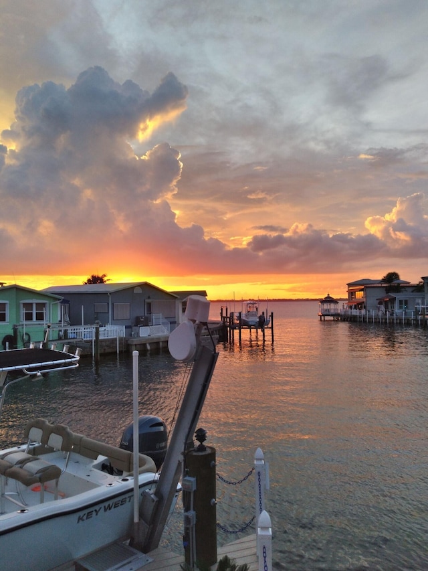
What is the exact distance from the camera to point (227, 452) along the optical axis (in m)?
13.4

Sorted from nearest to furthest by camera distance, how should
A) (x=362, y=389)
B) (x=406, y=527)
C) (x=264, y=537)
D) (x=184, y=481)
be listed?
(x=264, y=537)
(x=184, y=481)
(x=406, y=527)
(x=362, y=389)

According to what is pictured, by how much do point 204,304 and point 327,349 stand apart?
135 ft

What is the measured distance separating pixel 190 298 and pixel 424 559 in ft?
20.7

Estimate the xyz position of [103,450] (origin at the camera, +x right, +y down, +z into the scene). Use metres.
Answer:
(-1.88, 2.82, 7.69)

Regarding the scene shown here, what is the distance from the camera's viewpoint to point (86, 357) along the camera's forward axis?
3394 cm

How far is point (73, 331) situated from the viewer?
34.5 m

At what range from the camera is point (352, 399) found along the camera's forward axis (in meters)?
21.3

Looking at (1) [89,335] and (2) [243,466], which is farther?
(1) [89,335]

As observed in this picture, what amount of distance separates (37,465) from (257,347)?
43.0m

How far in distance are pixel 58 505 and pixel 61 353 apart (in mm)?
3052

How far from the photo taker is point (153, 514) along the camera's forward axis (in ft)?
20.6

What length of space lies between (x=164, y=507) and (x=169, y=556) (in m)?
0.63

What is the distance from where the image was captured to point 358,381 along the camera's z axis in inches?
1038

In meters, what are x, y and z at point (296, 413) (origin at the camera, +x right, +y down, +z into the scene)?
(3.38, 5.23, 18.42)

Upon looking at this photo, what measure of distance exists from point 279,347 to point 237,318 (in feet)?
40.4

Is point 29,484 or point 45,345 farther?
point 45,345

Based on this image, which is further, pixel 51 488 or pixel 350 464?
pixel 350 464

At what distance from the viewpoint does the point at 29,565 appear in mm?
5770

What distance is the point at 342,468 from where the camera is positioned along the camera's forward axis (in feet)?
40.0

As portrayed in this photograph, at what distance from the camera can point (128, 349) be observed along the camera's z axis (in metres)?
37.7

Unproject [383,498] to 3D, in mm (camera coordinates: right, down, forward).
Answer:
(3878, 4865, 10297)

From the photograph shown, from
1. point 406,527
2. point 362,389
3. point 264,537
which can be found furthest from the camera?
point 362,389
